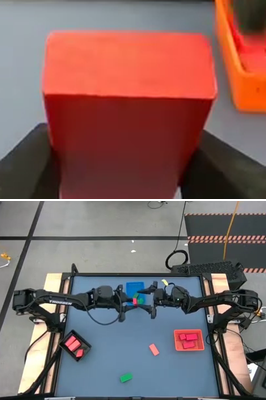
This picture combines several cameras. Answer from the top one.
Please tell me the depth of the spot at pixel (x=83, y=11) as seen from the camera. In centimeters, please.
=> ~52.4 centimeters
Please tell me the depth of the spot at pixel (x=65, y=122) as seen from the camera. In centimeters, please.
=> ~8.6 centimeters
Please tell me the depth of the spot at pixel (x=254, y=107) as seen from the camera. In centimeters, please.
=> ~40.2 centimeters
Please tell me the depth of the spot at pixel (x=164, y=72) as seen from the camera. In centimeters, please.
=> ~8.3 centimeters
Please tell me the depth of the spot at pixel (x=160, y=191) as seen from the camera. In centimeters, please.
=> ~11.0 centimeters
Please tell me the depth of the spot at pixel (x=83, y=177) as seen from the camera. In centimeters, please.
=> ~10.4 centimeters
